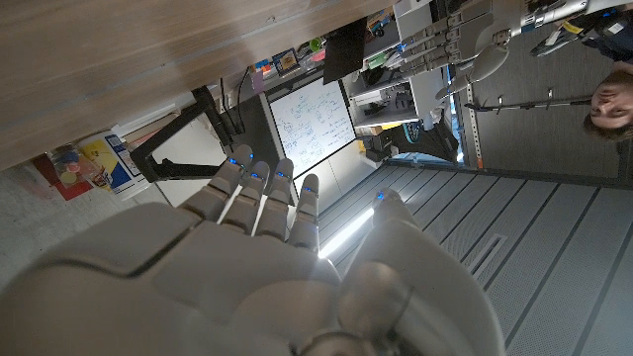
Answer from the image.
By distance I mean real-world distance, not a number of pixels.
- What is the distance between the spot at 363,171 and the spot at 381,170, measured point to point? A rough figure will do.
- 0.3 m
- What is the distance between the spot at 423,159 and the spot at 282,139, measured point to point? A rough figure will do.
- 2.0 m
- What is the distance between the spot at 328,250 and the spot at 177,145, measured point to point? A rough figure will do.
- 1.8 m
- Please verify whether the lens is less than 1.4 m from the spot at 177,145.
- no
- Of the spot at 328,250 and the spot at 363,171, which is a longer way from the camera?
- the spot at 363,171
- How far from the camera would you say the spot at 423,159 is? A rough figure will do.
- 3.0 m
